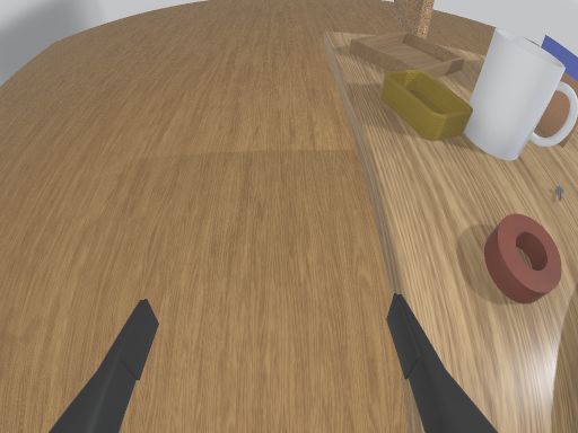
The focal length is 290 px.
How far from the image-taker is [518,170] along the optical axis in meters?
0.23

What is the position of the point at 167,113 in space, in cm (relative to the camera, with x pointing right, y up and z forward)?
(-63.7, 54.2, 136.5)

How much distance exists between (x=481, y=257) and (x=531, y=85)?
15.8 centimetres

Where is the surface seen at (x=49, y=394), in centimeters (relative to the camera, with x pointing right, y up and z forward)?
(-74.1, -54.9, 55.4)

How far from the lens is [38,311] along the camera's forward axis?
0.71m

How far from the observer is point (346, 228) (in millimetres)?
925

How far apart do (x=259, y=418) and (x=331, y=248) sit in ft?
1.75

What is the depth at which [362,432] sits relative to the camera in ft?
1.83

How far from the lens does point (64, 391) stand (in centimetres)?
57.0

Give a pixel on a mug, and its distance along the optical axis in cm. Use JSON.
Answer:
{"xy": [516, 97], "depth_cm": 18.4}

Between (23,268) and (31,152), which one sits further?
(31,152)

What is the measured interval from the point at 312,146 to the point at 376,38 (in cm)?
79.9

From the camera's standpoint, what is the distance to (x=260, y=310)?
0.76m

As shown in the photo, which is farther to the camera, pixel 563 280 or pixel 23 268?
pixel 23 268

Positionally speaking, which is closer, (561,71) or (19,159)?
(561,71)

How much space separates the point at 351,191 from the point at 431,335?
0.90 metres

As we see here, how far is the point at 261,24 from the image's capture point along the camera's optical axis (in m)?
2.31

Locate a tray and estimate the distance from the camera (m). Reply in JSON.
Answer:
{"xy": [431, 97], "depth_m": 0.283}

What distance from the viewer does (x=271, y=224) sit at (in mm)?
936
